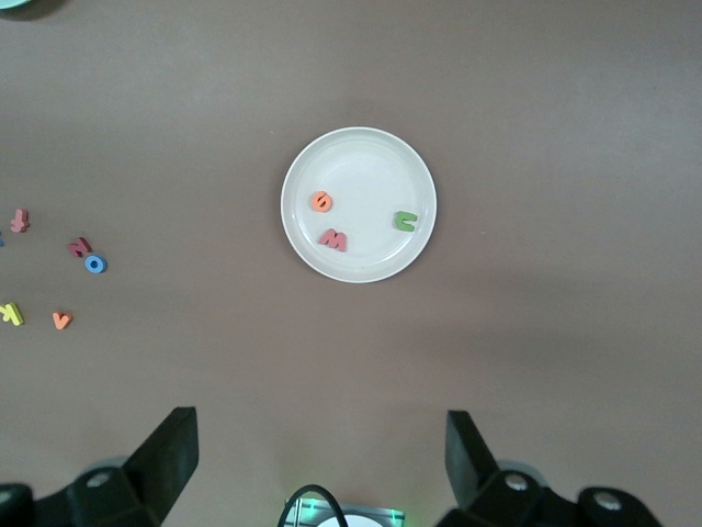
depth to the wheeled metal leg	No wheeled metal leg in this image.
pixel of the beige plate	(362, 148)
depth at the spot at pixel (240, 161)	55.6 centimeters.
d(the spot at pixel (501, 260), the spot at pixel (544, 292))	7.8 centimeters.
